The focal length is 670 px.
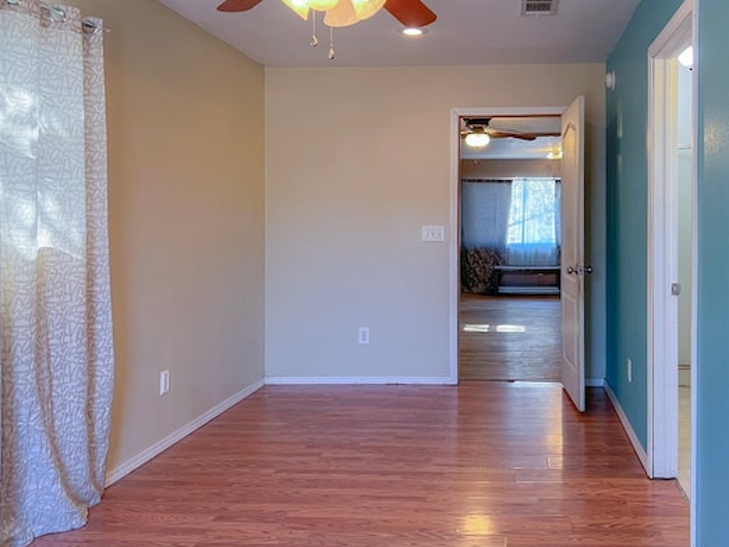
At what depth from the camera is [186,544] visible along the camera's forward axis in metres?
2.30

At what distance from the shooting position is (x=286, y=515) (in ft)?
8.37

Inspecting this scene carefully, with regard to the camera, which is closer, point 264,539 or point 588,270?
point 264,539

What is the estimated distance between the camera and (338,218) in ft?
15.7

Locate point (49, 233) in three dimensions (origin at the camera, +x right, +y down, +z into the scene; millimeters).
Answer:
(-1118, -141, 2320)

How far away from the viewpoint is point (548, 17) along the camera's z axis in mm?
3502

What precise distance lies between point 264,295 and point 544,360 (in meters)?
2.44

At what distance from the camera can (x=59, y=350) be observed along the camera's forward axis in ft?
7.77

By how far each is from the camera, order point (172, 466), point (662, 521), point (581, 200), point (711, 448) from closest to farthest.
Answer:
point (711, 448), point (662, 521), point (172, 466), point (581, 200)

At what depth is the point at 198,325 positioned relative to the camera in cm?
368

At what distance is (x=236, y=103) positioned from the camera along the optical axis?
4211 millimetres

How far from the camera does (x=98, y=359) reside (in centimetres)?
258

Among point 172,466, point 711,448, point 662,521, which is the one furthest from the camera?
point 172,466

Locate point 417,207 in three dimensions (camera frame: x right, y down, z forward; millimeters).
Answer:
(373, -469, 4741)

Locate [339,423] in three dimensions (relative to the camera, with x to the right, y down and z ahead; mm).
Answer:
(-146, 863, 3826)

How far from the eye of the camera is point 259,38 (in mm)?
3930

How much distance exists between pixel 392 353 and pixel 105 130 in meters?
2.78

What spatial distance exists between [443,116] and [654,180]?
2019 mm

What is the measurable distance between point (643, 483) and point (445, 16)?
7.99 feet

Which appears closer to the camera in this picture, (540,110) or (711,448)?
(711,448)

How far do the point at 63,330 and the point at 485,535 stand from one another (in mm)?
1695

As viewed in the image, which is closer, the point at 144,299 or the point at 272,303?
the point at 144,299

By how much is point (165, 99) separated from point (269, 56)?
1295mm
